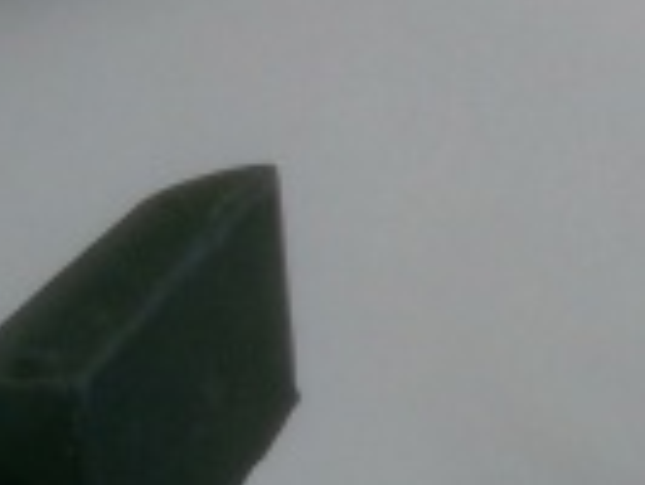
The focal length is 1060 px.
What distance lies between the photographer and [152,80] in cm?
33.7

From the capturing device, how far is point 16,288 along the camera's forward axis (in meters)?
0.279

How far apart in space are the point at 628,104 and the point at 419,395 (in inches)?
4.74

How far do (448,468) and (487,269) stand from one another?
0.187 ft

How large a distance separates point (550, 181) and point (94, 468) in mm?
225

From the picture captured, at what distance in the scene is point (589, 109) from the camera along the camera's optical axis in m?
0.304

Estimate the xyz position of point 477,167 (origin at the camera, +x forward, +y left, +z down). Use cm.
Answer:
(29.1, -4.3, -2.1)

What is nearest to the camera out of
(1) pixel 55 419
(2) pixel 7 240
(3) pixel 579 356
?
(1) pixel 55 419

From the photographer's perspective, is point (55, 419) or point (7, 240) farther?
point (7, 240)

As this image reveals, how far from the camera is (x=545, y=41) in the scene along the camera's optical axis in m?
0.331

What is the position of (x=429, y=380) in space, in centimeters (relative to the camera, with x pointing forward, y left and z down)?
(24.1, -2.5, 3.1)

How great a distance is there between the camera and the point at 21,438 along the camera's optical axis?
2.88 inches

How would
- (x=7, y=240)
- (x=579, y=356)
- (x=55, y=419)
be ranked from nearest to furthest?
(x=55, y=419), (x=579, y=356), (x=7, y=240)

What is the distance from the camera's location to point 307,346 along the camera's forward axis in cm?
25.2

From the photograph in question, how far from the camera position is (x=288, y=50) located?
1.117 feet

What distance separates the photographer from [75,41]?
35.6 cm

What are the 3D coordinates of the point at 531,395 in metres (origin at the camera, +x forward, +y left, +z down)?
(0.233, -0.047, 0.034)

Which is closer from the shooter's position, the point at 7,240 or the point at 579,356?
the point at 579,356

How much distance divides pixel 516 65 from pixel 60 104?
0.441 ft

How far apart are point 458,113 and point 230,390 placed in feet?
0.741

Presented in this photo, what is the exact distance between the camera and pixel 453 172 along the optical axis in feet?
0.955

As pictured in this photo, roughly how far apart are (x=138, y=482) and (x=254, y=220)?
0.088ft
